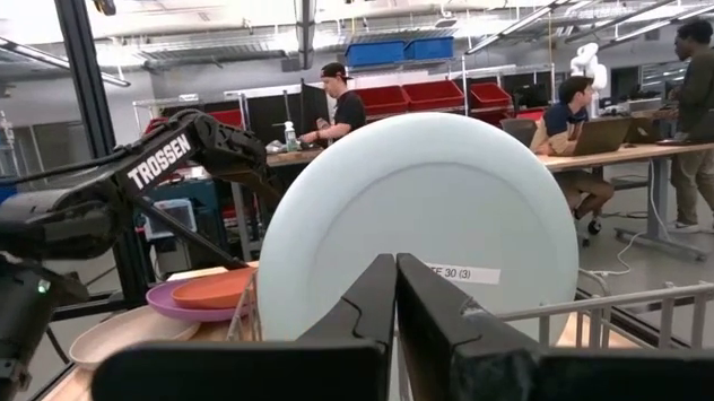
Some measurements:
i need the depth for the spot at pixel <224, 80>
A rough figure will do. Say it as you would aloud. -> Sixteen feet.
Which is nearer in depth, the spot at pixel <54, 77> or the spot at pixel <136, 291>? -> The spot at pixel <136, 291>.
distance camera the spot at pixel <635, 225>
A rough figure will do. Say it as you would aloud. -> Ten feet.
